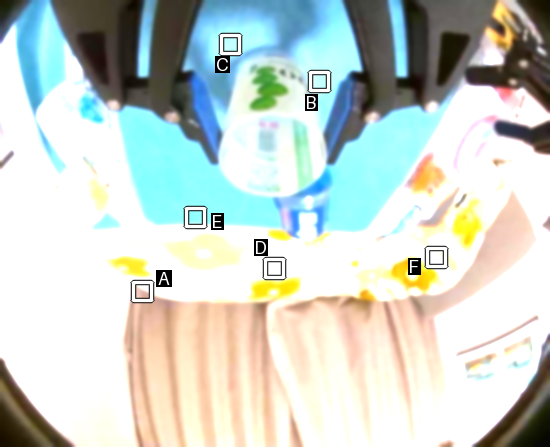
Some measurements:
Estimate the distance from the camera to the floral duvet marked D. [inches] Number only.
34.3
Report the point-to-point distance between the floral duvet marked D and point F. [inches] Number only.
34.4
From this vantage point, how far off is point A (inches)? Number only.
45.5
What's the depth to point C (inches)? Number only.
5.4
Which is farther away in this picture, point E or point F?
point F
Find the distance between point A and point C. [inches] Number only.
58.7
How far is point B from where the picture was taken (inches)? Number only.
6.8
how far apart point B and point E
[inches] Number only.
9.9
